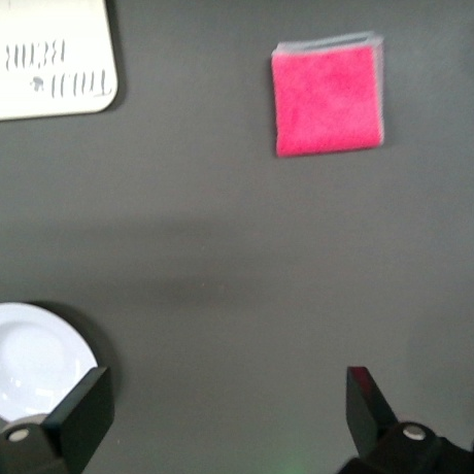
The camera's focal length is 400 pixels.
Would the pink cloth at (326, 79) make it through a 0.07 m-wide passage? No.
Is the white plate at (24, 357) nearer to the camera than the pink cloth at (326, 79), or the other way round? pink cloth
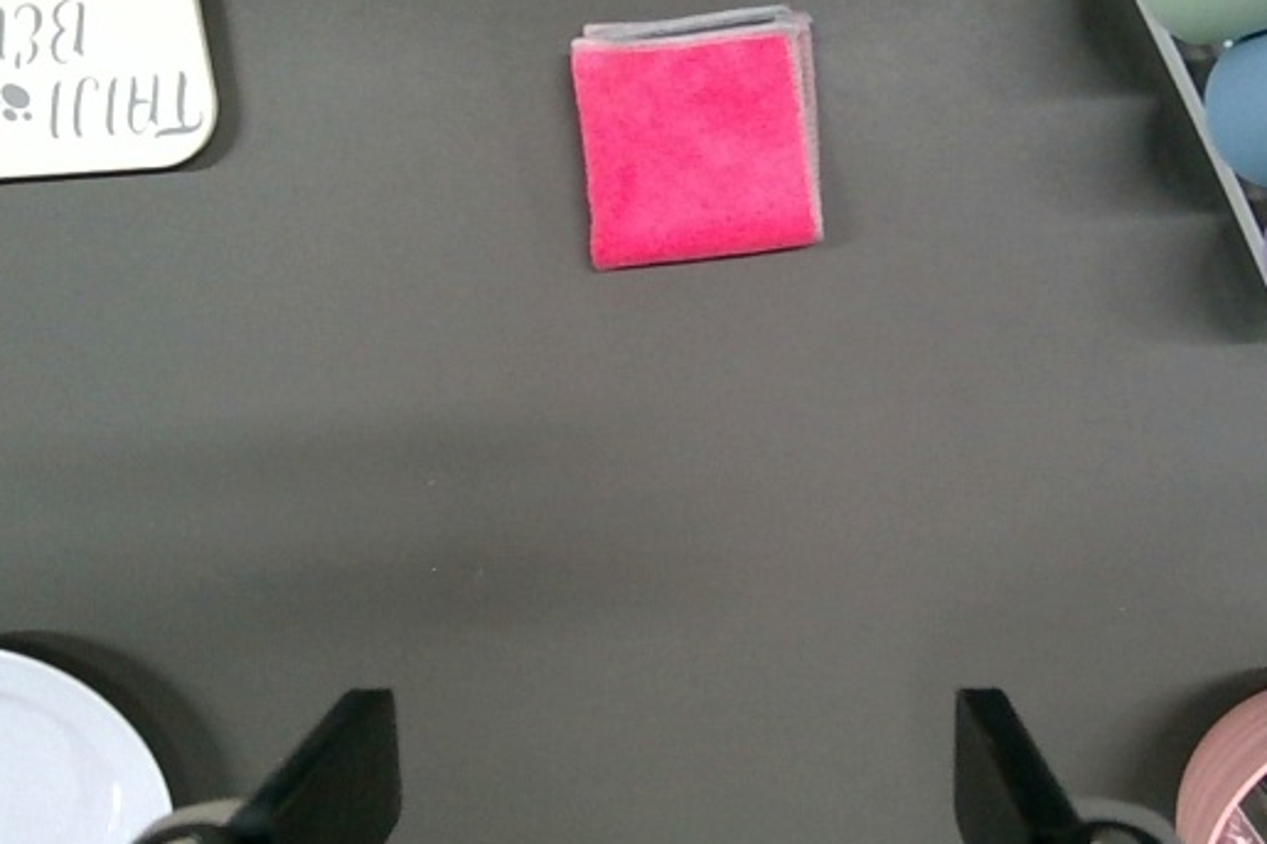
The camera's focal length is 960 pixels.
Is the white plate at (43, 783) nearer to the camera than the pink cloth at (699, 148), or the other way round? pink cloth
